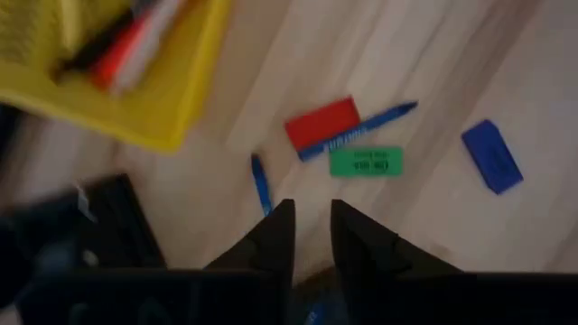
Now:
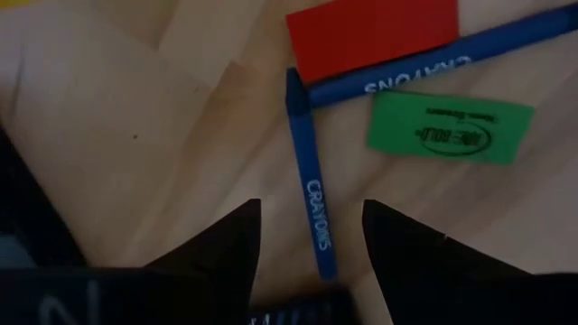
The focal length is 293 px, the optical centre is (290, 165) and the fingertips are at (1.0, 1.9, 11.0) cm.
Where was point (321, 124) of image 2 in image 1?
[308, 169]
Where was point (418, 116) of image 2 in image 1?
[351, 157]
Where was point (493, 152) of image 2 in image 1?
[390, 170]
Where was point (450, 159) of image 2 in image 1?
[372, 177]
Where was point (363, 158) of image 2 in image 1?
[331, 182]
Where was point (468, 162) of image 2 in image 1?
[382, 177]
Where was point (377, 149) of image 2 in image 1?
[336, 176]
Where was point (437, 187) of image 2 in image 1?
[372, 193]
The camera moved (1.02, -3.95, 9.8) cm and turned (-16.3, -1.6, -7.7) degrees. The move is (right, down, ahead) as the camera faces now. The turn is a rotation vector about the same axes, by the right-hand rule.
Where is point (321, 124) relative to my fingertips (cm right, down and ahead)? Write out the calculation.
Match in image 1: (308, 169)
Lens distortion: small
Without the rotation = (308, 169) rotated by (16.3, 1.6, 7.7) degrees = (322, 87)
Disparity in y = 87 - 124 = -37 px
Pixels from centre = 87 - 165 = -78 px
Depth = (focal length · move down - pixels from centre · move ahead) / disparity = (293 · (-3.95) - (-78) · 9.8) / (-37) = (-1157.35 - (-764.4)) / (-37) = -392.95 / (-37) = 10.6 cm
Right of the camera = (x - centre x) · depth / focal length = (321 - 290) · 10.6 / 293 = 1.1 cm
Down from the camera = (y - centre y) · depth / focal length = (124 - 165) · 10.6 / 293 = -1.5 cm
From the fingertips = (right, down, depth) - fingertips = (1.1, -1.5, 10.6) - (1.0, 1.9, 11.0) = (0.1, -3.4, -0.4) cm
Between the fingers? no
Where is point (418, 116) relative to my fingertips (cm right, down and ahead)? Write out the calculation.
Match in image 1: (351, 157)
Lens distortion: small
Without the rotation = (351, 157) rotated by (16.3, 1.6, 7.7) degrees = (369, 80)
Disparity in x = 369 - 418 = -49 px
Pixels from centre = 369 - 290 = 79 px
Depth = (focal length · move right - pixels from centre · move ahead) / disparity = (293 · 1.02 - 79 · 9.8) / (-49) = (298.86 - 774.2) / (-49) = -475.34 / (-49) = 9.7 cm
Right of the camera = (x - centre x) · depth / focal length = (418 - 290) · 9.7 / 293 = 4.2 cm
Down from the camera = (y - centre y) · depth / focal length = (116 - 165) · 9.7 / 293 = -1.6 cm
From the fingertips = (right, down, depth) - fingertips = (4.2, -1.6, 9.7) - (1.0, 1.9, 11.0) = (3.2, -3.5, -1.3) cm
Between the fingers? no
